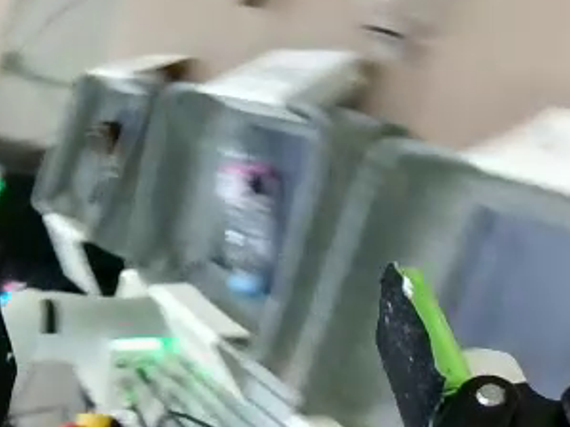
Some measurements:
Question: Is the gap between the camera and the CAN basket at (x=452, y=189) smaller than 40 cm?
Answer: No

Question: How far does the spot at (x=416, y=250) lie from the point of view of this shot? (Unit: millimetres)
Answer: 531 mm from the camera.

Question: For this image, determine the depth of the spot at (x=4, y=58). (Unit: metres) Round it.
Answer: Approximately 1.85 m.

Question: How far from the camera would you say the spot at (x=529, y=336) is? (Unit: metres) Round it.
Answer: About 0.47 m from the camera.

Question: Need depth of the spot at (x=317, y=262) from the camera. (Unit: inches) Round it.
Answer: Roughly 22 in.

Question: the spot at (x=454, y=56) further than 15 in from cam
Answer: Yes

